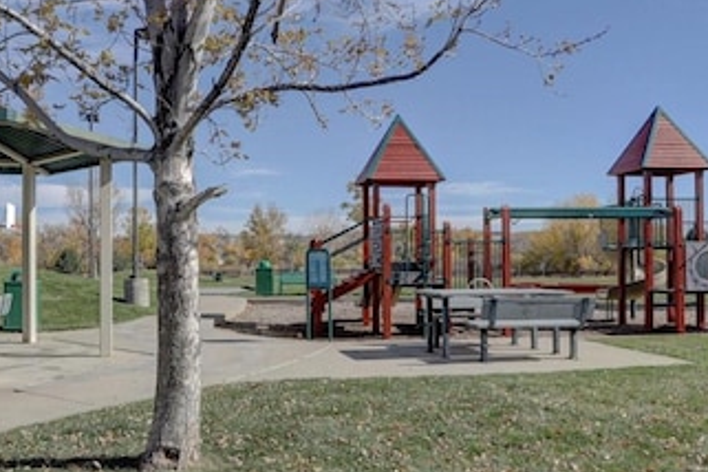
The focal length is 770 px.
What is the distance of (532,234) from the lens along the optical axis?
2000 inches

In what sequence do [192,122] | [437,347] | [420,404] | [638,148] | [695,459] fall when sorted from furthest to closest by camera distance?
[638,148] → [437,347] → [420,404] → [695,459] → [192,122]

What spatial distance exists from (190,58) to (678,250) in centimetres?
1275

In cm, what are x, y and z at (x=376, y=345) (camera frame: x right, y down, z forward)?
(35, 187, 1324)

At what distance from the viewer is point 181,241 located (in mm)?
5043

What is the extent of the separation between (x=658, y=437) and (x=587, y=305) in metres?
4.78

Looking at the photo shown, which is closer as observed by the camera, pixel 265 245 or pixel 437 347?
pixel 437 347

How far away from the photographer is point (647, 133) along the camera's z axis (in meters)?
17.3

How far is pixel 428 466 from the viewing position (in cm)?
547

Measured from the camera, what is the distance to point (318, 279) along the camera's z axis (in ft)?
46.5

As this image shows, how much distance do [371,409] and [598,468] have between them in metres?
2.23

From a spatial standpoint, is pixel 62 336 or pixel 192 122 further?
pixel 62 336

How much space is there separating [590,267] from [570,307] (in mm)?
37814

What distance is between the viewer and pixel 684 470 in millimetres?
5428

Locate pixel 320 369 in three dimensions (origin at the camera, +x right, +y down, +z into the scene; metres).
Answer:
(-0.44, 1.73, 9.99)

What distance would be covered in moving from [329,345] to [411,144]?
4.56 meters

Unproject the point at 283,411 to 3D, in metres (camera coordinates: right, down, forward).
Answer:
(-0.65, 1.61, 7.01)

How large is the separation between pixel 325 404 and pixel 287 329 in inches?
344

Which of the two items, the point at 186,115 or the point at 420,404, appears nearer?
the point at 186,115

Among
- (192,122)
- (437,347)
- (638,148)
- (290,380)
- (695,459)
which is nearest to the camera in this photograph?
(192,122)

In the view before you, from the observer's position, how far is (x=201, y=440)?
5.94 m

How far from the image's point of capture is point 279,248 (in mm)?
53058

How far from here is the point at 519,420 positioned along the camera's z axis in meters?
6.68
